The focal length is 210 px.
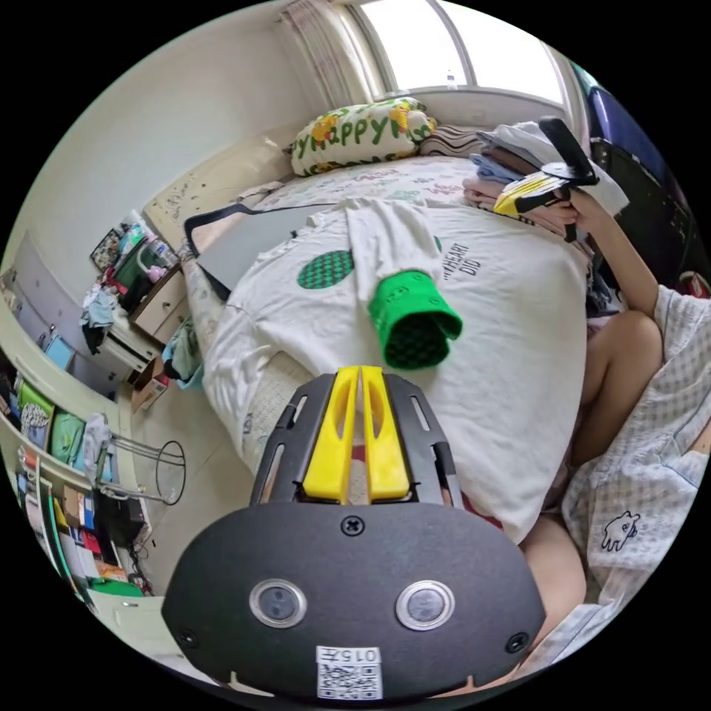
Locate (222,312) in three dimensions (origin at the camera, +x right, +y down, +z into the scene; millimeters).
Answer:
(-361, -133, 476)

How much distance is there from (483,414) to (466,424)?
2.1 centimetres

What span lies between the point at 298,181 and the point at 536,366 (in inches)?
75.82

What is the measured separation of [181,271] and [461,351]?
5.766 ft

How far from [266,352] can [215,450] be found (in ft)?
2.92

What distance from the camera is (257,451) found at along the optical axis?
0.830 ft

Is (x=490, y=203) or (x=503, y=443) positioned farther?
(x=490, y=203)

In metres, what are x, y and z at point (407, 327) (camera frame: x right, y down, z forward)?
(0.059, -0.040, 0.239)

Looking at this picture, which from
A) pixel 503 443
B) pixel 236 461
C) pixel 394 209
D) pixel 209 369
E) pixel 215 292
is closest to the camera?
pixel 503 443

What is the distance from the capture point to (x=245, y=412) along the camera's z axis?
0.936ft

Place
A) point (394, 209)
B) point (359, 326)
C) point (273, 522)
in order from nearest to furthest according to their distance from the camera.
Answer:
point (273, 522) → point (359, 326) → point (394, 209)

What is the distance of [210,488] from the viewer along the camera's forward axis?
0.74 metres

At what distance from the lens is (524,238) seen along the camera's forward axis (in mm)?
299

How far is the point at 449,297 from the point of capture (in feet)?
0.87

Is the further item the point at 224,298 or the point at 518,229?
the point at 224,298

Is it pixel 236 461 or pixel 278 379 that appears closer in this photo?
pixel 278 379

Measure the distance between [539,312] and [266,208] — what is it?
4.834 ft

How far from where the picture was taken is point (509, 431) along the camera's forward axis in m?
0.17

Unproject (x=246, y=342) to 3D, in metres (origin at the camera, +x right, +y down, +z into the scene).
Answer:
(-0.203, -0.036, 0.348)

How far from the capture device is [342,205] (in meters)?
0.55

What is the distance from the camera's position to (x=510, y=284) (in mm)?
250

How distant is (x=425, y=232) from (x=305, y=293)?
26.6 cm

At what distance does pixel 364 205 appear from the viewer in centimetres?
51.9
